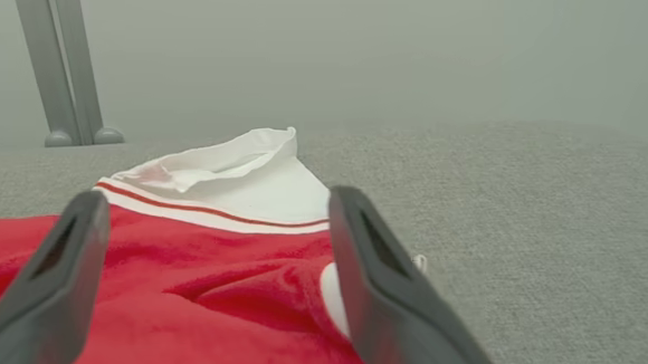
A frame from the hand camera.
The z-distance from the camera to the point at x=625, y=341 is 28 cm.
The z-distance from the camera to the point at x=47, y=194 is 34 cm.
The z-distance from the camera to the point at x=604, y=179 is 40 cm.
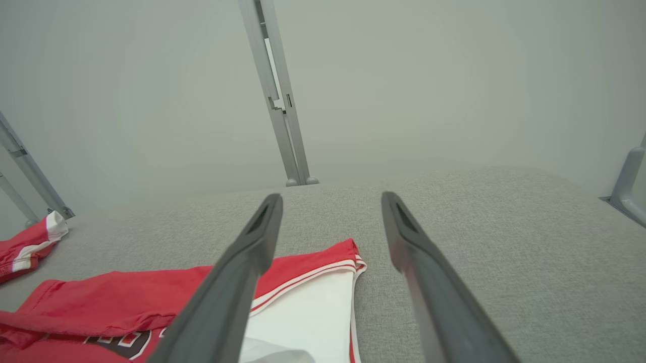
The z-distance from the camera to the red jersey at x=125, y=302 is 27 cm.
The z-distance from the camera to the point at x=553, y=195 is 35 cm.
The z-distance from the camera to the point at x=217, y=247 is 35 cm.
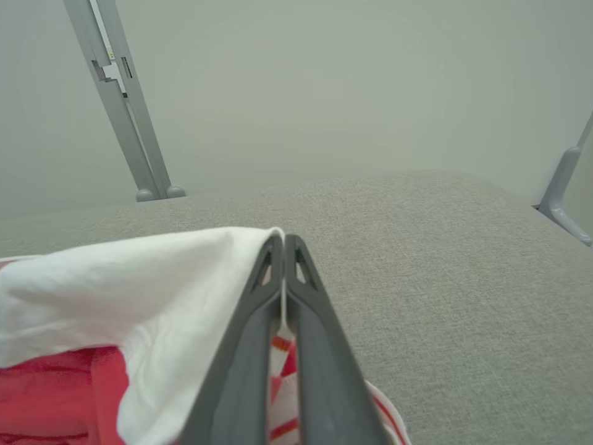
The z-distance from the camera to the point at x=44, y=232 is 32 cm.
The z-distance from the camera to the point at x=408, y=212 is 33 cm.
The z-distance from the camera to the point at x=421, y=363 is 19 cm.
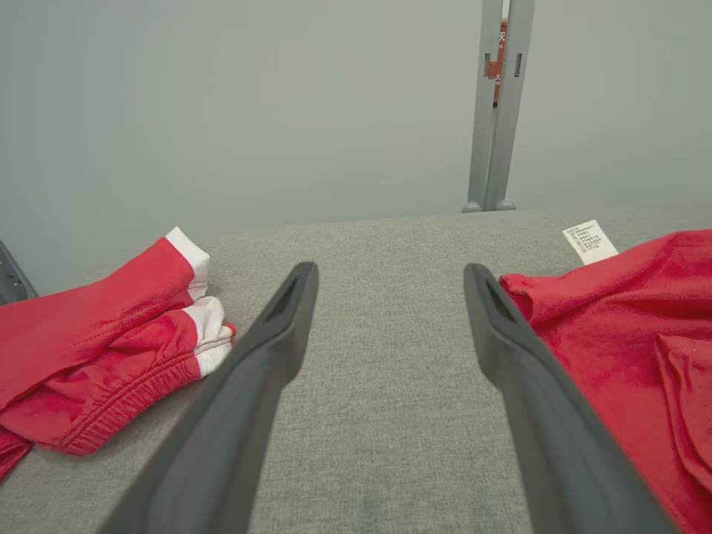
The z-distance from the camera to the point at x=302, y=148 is 65 cm.
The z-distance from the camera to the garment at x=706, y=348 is 18 cm.
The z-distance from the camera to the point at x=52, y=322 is 24 cm.
